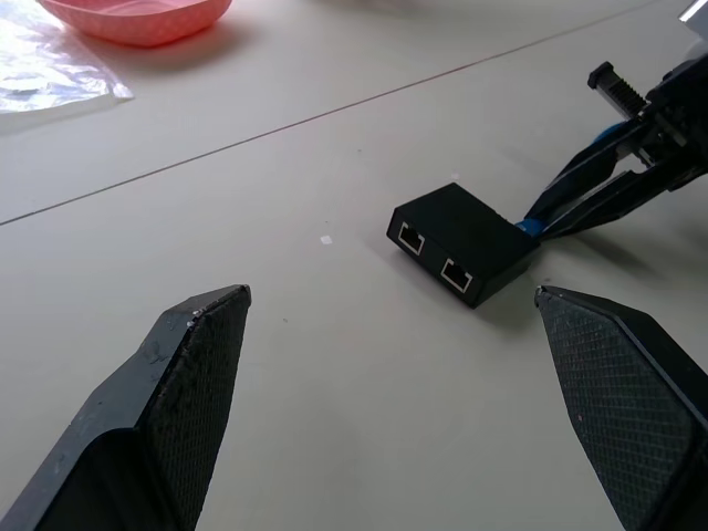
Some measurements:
Query: Give me the difference in range between point (462, 91) and point (362, 145), the first being farther.
Result: 58 millimeters
Query: What is the true 3D distance from point (362, 145) to point (93, 69)?
Result: 189 millimeters
Query: Which lies at the greater depth: point (80, 43) or point (465, 293)?
Result: point (80, 43)
Query: Which object lies further away from the lens, point (127, 175) or point (299, 132)?
Result: point (299, 132)
Query: Camera distance of point (93, 69)?
Result: 287 millimeters
Query: What's the distance between point (462, 91) and point (299, 132)?
Result: 134 millimeters
Query: Give the 3D distance separating point (465, 293) and point (127, 175).
Result: 177 millimeters
